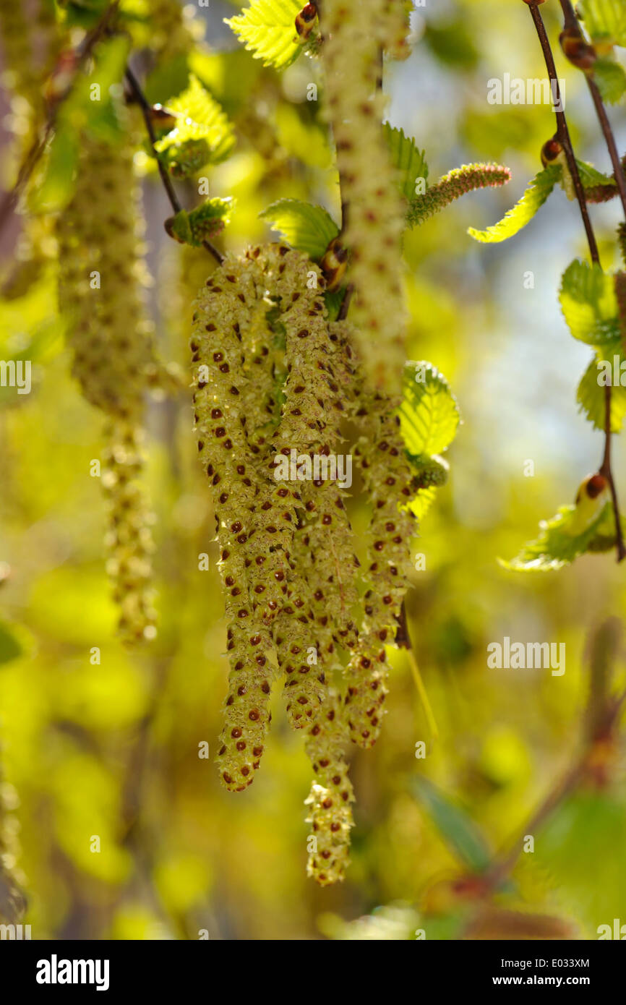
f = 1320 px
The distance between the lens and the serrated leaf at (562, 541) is 147 millimeters.
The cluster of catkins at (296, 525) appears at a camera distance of 124 millimeters.
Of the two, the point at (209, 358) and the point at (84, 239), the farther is the point at (84, 239).
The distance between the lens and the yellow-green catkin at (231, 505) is 120 millimeters.
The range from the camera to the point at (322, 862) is 124 millimeters.
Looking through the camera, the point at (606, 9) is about 127 millimeters away.
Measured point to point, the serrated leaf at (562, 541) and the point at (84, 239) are 70 millimeters apart.
